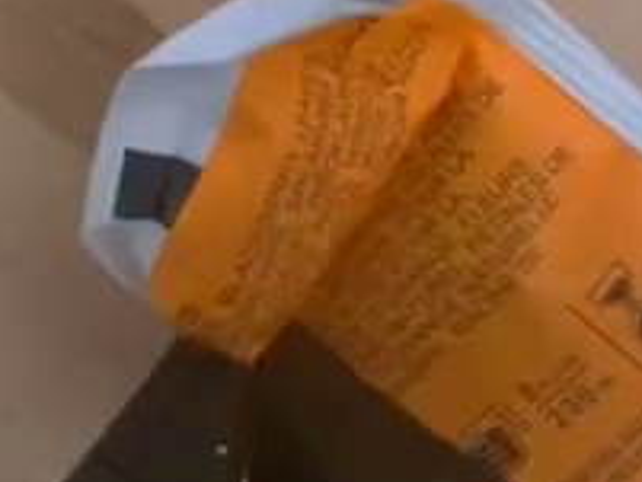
The estimated depth of pixel (30,20) from the camera is 4 inches.
Along the camera's viewing axis, pixel (531,247) is 4 inches out.
In the real scene, pixel (531,247) and pixel (426,7) are separated by 1 inch, point to point.
The distance between the lens and pixel (637,336) is 4 inches.
Pixel (439,122) appears at a camera distance of 4 inches.
